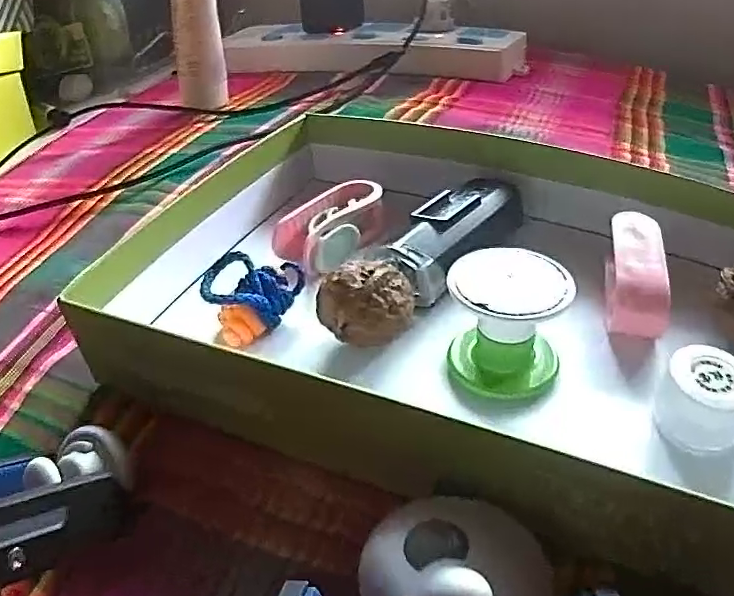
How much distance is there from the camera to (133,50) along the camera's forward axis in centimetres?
53.8

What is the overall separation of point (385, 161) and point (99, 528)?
18.7 centimetres

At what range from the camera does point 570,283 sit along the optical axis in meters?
0.160

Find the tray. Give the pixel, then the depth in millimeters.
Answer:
(648,497), 105 millimeters

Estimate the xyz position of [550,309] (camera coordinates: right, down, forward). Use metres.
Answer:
(0.046, 0.002, 0.151)

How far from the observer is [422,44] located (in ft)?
1.376

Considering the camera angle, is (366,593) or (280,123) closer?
(366,593)

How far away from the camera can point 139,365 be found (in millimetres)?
170

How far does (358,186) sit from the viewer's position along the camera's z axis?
0.246 meters

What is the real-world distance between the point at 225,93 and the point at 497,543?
38.3cm

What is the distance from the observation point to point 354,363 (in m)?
0.187

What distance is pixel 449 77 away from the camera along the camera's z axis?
42.2 cm

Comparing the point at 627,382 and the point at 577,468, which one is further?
the point at 627,382

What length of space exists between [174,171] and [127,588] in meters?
0.242

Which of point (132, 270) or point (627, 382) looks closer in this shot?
point (627, 382)

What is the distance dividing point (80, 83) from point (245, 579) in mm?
543

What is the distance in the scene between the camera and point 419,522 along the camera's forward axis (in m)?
0.116

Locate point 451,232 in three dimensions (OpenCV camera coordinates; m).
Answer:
(0.028, -0.022, 0.204)
